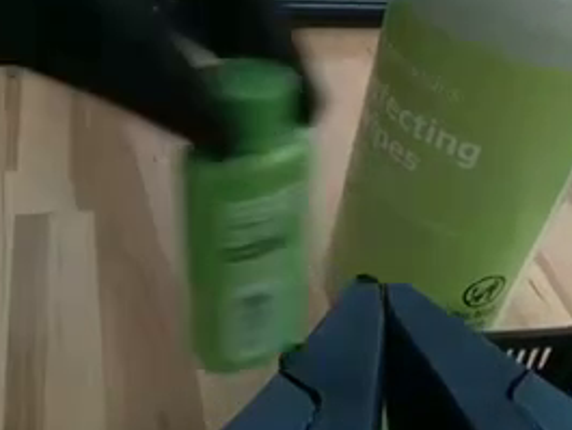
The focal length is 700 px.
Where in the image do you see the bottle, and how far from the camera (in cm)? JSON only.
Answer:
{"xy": [247, 210], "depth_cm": 17.3}

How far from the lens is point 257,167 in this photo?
169 millimetres

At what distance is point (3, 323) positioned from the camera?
0.357 m

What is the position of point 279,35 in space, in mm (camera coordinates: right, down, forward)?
(-1, -48, 185)

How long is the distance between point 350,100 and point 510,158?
0.281m

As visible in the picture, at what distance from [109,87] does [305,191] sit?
0.056m

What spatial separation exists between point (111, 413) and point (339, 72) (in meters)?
0.346

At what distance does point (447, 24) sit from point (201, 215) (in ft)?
0.444

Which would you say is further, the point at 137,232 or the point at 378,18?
the point at 378,18

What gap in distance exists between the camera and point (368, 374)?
0.242 ft

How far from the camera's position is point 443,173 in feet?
0.959

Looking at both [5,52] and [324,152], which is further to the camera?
[324,152]

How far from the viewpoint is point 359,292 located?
101 mm

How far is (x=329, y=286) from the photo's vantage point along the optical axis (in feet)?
1.298

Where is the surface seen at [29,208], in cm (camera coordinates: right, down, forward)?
(-14.9, -0.4, 41.6)

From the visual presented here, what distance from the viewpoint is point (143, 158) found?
0.462m

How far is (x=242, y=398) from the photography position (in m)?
0.344

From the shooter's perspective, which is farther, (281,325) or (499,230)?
(499,230)
